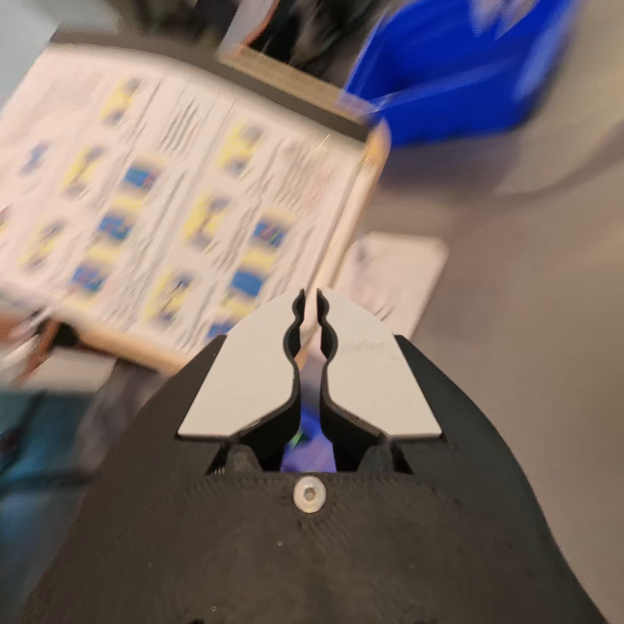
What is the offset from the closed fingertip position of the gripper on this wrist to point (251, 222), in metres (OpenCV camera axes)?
(-0.063, -0.083, 0.130)

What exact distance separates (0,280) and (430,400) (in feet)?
1.31

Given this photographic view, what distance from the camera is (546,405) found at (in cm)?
26.1

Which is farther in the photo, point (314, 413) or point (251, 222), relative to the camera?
point (314, 413)

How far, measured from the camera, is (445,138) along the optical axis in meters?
0.43

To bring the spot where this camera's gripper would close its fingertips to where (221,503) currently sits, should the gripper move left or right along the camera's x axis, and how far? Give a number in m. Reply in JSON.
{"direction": "left", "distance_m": 0.016}

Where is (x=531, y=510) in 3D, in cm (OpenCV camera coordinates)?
(4.2, 3.8, 5.0)

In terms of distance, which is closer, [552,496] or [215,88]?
[552,496]

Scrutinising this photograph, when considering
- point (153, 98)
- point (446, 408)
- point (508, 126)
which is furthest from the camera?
point (508, 126)

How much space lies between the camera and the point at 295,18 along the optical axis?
2105 mm

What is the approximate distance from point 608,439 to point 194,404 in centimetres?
34.4

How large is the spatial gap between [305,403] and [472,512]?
1.348ft

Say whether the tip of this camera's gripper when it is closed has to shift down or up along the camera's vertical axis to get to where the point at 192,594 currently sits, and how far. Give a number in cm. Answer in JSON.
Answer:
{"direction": "down", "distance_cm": 5.2}

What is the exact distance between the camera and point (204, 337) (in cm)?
26.1

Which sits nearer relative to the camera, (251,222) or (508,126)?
(251,222)

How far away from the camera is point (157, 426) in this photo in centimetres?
6.4

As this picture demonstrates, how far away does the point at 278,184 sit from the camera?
0.28 meters

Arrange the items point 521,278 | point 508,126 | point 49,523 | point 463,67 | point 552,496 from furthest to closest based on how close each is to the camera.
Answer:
1. point 49,523
2. point 463,67
3. point 508,126
4. point 521,278
5. point 552,496

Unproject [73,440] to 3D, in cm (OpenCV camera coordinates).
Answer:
(-315.6, 169.9, 346.1)

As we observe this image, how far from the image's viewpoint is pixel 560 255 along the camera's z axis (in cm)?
29.1

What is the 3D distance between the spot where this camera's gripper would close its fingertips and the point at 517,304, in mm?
285

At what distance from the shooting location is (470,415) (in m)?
0.07

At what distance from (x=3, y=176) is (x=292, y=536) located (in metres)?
0.46

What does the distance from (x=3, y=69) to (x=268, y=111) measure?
4.65 meters

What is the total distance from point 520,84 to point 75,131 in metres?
0.51

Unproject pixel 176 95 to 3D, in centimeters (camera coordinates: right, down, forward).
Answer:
(-14.3, -22.9, 27.7)

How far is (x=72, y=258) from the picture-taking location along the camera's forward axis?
25.9 centimetres
